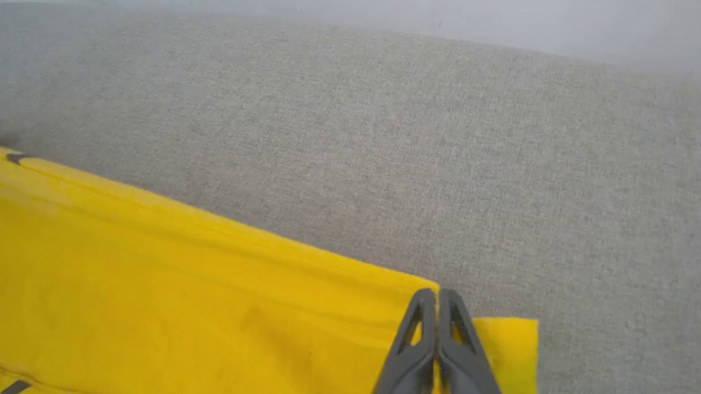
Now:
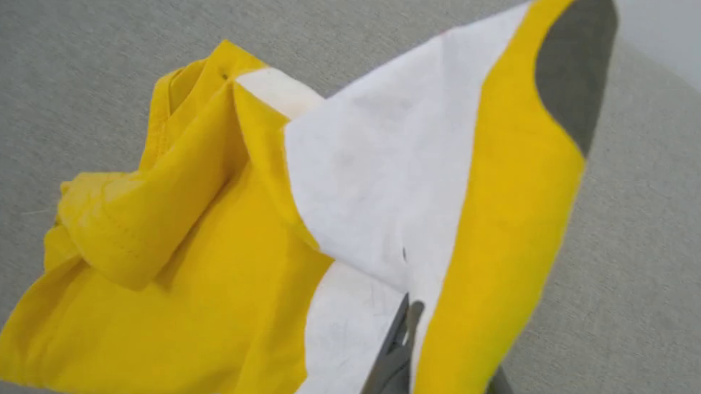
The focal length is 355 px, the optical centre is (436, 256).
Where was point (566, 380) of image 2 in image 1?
out of view
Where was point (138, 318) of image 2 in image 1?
out of view
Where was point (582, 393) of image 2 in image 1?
out of view
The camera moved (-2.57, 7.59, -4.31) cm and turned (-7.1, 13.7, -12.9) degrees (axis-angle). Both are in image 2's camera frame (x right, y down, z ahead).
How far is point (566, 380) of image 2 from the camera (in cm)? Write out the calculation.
In image 1: out of view, so can't triangulate
Estimated depth ~ 21.3 cm
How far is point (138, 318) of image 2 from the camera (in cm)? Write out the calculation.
In image 1: out of view, so can't triangulate
Estimated depth ~ 14.1 cm
